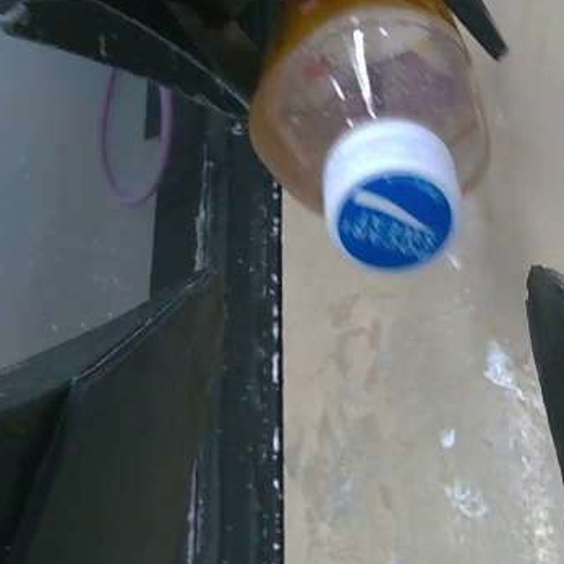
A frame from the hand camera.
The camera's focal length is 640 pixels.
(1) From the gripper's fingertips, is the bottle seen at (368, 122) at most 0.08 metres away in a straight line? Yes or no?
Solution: yes
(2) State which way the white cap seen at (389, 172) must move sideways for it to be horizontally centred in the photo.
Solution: left
